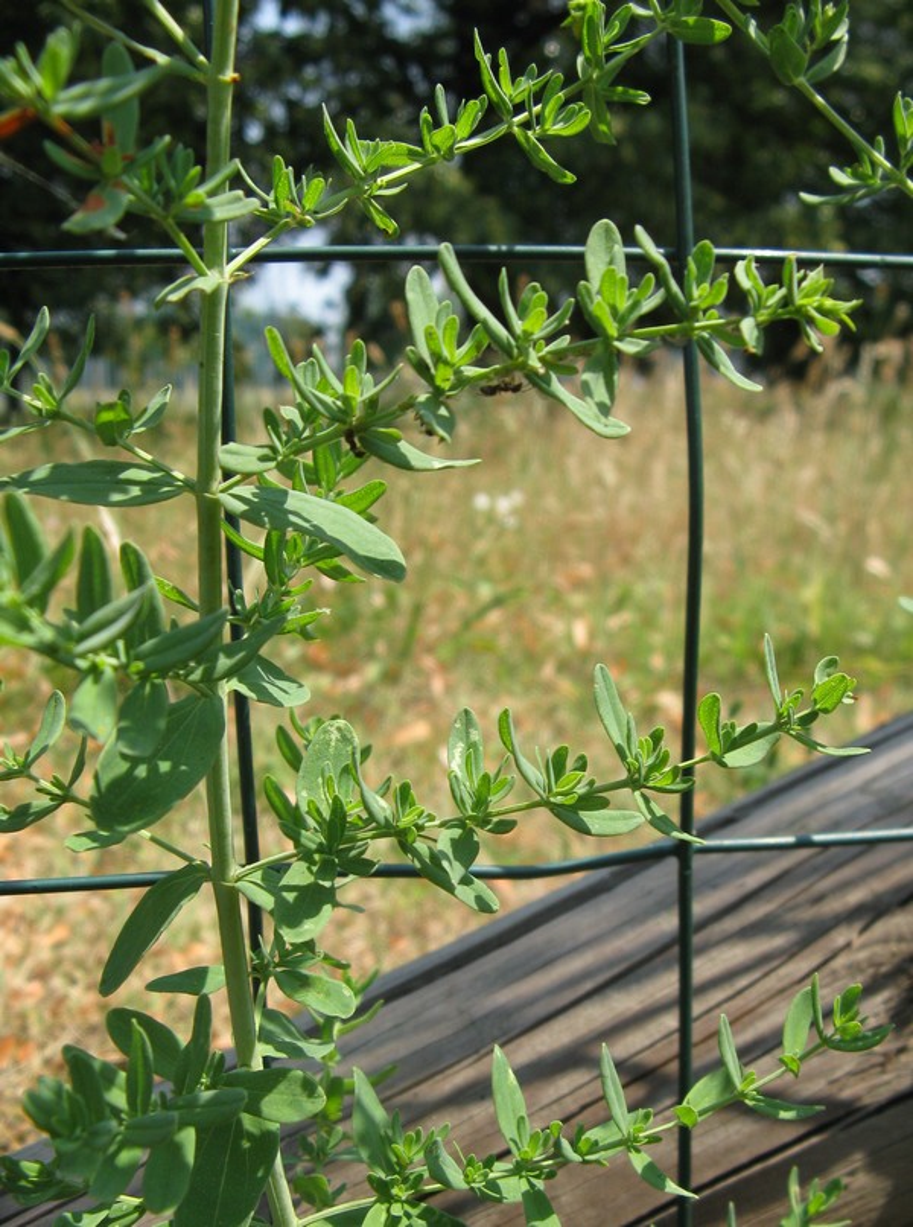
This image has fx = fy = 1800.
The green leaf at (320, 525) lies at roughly 258 millimetres from the camera.
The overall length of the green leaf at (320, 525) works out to 28 millimetres.
